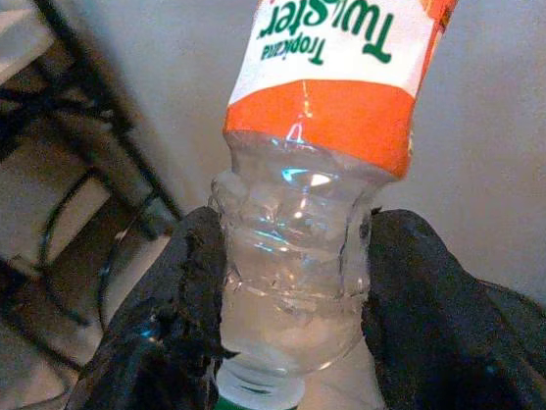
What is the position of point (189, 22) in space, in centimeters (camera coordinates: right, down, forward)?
(-10.3, -22.5, 48.1)

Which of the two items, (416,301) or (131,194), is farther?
(131,194)

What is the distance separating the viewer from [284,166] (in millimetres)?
78

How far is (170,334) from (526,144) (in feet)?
1.426

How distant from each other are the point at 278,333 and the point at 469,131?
0.397 meters

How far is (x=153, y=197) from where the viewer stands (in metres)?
0.885

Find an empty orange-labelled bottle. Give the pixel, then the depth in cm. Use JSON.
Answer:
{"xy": [329, 139], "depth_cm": 7.1}

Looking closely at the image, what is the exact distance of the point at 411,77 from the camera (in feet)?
0.237

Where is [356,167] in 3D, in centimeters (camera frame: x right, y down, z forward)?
(1.5, -0.7, 7.3)

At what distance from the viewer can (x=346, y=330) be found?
0.090 metres

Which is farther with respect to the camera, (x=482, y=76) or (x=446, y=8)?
(x=482, y=76)

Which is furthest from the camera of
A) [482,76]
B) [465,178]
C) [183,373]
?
[465,178]

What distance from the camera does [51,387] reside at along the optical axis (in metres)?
0.898

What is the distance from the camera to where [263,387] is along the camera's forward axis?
0.326 ft

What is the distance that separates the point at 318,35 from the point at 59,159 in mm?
884

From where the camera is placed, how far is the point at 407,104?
7.3cm

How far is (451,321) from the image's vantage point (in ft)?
0.203
